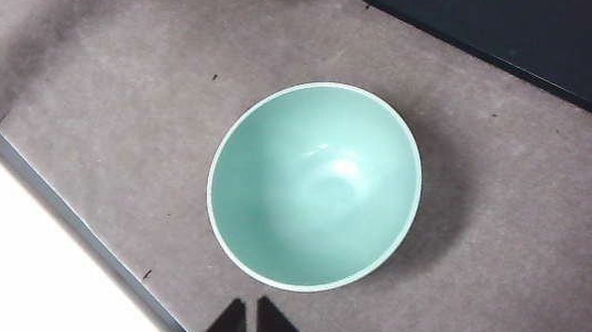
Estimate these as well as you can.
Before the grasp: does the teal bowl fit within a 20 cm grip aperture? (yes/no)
yes
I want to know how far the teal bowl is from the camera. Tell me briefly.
32.4 cm from the camera.
